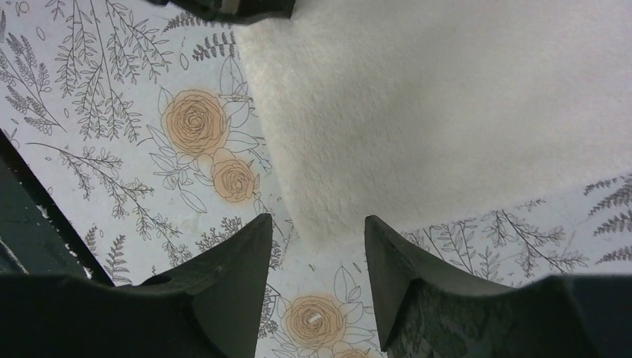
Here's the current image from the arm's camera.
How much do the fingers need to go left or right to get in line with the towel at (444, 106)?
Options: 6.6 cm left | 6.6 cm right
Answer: 6.6 cm right
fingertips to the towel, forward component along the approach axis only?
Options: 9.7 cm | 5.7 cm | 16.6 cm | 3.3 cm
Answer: 5.7 cm
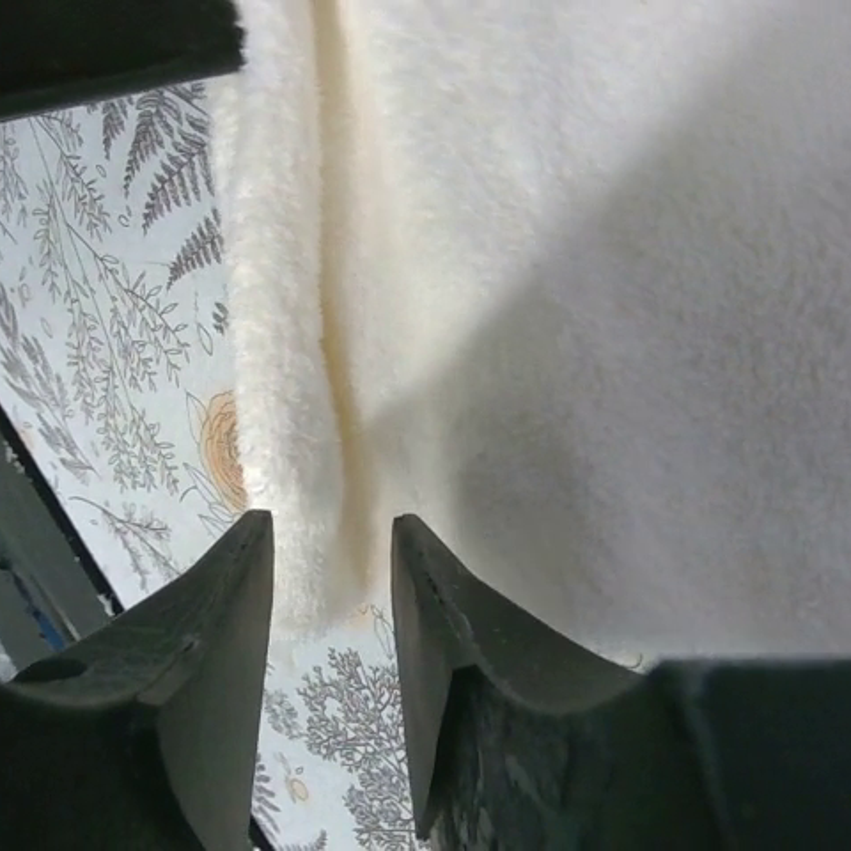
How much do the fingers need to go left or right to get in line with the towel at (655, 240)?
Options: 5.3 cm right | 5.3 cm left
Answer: 5.3 cm right
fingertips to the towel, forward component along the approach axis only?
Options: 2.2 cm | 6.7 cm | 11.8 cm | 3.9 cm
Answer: 2.2 cm
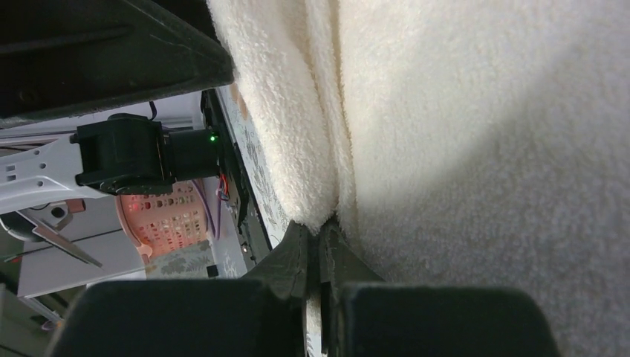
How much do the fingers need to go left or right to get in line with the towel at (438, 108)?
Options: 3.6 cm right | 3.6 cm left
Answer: 3.6 cm right
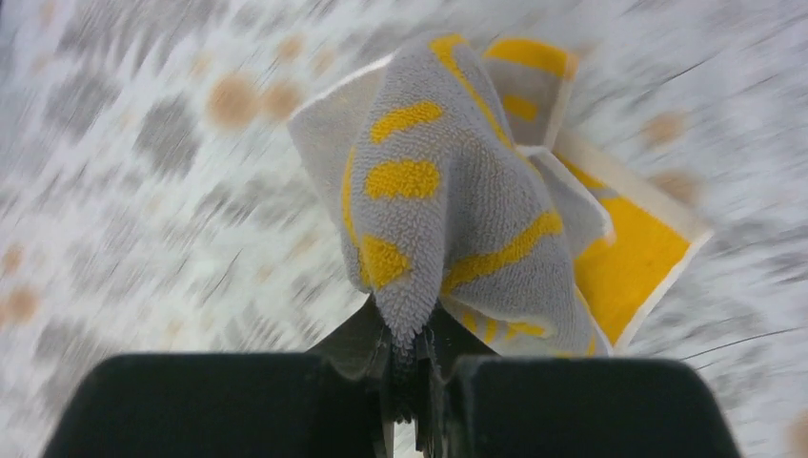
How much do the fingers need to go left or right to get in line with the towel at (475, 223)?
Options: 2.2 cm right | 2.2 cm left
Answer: 2.2 cm right
